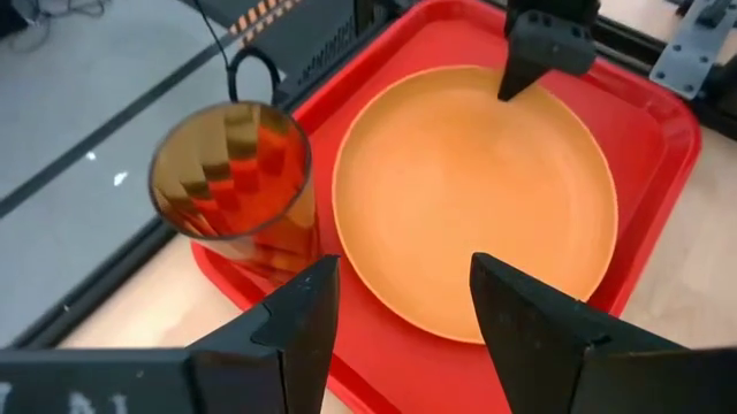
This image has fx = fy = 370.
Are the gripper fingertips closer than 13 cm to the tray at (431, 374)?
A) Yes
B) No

B) No

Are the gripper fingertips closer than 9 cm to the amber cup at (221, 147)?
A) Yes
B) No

B) No

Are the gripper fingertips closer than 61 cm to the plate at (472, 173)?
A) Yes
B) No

A) Yes

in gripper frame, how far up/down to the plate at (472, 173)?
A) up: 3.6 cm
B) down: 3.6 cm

B) down: 3.6 cm

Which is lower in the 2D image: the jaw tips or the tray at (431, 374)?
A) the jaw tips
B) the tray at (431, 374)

B) the tray at (431, 374)

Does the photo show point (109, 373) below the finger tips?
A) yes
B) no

A) yes

